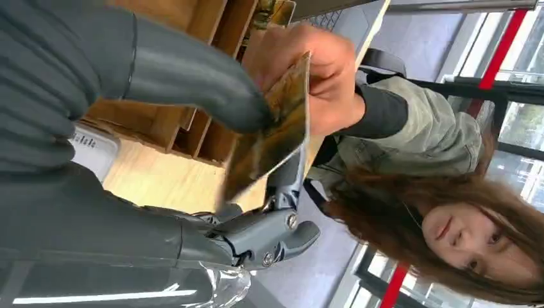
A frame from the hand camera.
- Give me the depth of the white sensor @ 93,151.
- About 30.1 centimetres.
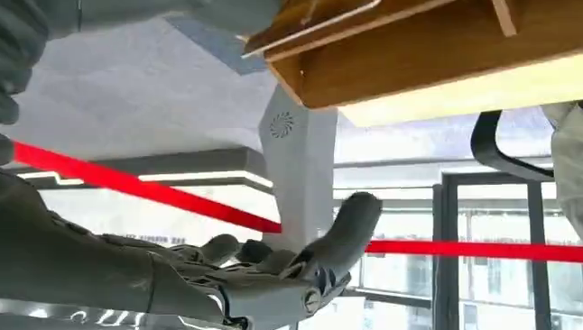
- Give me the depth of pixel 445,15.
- About 16.0 centimetres.
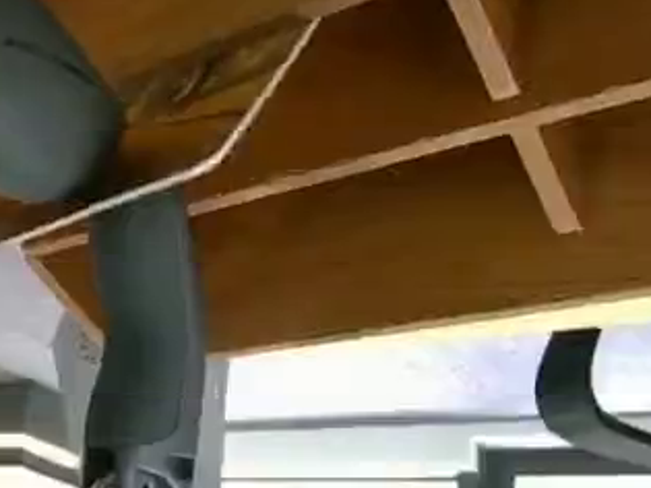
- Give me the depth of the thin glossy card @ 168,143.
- About 12.1 centimetres.
